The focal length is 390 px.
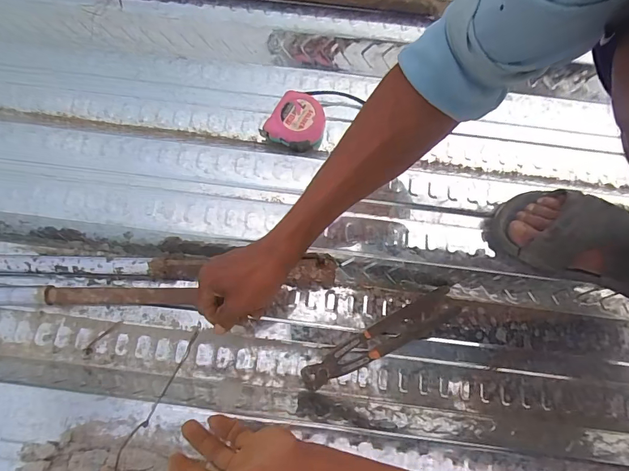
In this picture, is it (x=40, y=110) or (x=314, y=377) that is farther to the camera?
(x=40, y=110)

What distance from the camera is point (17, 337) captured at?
0.503m

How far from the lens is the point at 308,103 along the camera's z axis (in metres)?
0.555

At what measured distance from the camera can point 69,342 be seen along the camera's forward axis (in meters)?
0.501

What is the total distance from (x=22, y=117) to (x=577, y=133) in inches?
33.41

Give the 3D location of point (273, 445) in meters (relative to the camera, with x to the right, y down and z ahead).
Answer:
(-0.029, 0.149, 0.274)

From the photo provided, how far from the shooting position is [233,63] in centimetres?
62.1

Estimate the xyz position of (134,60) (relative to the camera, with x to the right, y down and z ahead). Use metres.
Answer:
(-0.289, -0.281, 0.620)

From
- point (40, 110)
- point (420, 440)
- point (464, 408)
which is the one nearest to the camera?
point (420, 440)

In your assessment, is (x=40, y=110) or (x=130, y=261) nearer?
(x=130, y=261)

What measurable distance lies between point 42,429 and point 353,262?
15.75 inches

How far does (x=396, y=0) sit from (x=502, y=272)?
0.428 meters

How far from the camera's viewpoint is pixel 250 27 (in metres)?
0.596

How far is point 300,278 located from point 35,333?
35.2 centimetres

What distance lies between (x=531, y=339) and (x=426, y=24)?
0.486 m

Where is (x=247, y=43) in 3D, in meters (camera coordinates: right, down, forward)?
(-0.106, -0.302, 0.609)

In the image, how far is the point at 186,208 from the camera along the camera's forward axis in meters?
0.507

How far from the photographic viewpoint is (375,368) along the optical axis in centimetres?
49.5

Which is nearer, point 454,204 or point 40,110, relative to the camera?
point 454,204

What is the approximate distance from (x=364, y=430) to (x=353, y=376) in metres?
0.067

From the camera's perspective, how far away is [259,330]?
0.508 metres

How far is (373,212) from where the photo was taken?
20.26 inches

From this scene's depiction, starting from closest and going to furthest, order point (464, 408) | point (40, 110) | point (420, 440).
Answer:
point (420, 440)
point (464, 408)
point (40, 110)
